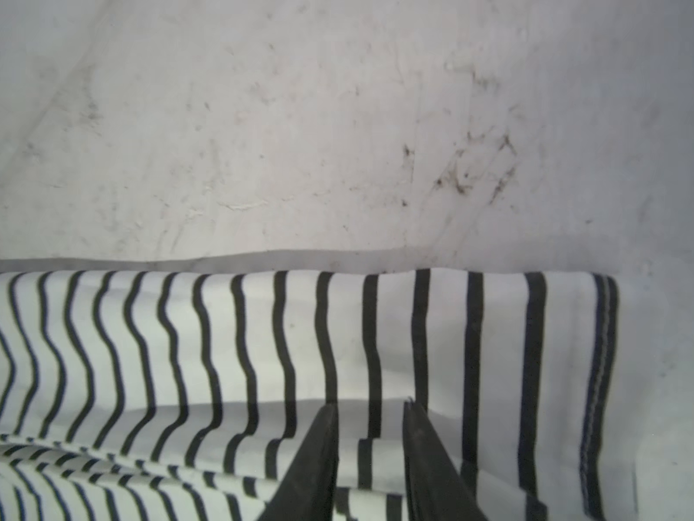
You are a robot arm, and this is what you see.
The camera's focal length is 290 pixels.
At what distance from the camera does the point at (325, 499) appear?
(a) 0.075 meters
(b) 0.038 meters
(a)
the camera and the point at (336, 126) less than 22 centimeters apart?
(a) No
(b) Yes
(b)
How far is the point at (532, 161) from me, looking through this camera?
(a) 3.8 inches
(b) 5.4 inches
(a)
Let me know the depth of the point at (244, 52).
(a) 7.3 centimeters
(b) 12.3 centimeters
(b)
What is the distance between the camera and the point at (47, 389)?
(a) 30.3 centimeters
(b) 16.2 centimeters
(b)
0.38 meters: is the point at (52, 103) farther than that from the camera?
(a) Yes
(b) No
(b)
